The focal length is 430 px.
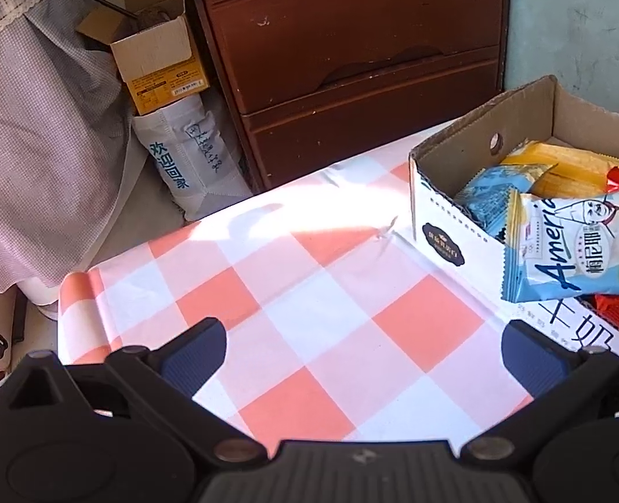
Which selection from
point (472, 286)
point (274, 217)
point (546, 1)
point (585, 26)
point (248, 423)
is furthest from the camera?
point (546, 1)

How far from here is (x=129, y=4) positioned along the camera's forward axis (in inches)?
28.64

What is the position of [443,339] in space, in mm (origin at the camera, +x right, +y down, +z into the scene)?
(87, 59, 272)

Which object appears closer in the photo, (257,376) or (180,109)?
(257,376)

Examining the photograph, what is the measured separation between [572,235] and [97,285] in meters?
0.377

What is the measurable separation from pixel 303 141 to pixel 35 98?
1.324 feet

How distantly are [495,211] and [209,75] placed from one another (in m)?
0.572

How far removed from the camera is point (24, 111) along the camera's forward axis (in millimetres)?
480

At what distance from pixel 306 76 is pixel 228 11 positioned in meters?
0.145

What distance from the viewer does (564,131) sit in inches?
13.70

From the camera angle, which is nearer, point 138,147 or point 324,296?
point 324,296

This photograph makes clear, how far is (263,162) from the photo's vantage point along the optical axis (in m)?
0.639

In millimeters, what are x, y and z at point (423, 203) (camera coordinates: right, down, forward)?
(77, -32, 286)

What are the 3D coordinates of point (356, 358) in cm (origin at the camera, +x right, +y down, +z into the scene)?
(3.0, 7.0, 27.8)

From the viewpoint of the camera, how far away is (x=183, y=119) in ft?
2.223

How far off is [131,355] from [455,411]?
0.683 feet

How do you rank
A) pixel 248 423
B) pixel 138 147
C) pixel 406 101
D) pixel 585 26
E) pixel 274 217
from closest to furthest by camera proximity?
1. pixel 248 423
2. pixel 274 217
3. pixel 585 26
4. pixel 406 101
5. pixel 138 147

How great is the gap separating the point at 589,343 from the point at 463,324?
0.089 meters

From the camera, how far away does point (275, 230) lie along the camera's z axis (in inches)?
14.41

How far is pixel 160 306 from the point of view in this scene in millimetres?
337

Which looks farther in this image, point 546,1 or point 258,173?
point 258,173

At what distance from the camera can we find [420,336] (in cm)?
27.7

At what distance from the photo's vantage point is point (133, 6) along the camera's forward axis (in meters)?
0.732
